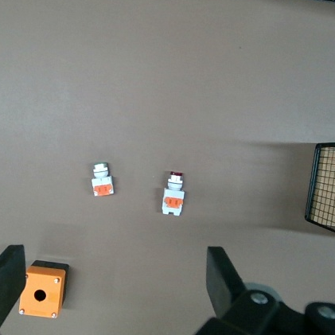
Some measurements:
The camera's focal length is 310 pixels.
Could you tell me how far to the left or right the red button at (173, 193) is from the fingers?
(A) right 3.2 in
(B) left 3.2 in
Answer: A
How far is the red button at (173, 193) from me, looking through this camera?
(A) 40.4 in
(B) 13.1 in
(C) 71.0 in
(D) 23.0 in
Answer: D
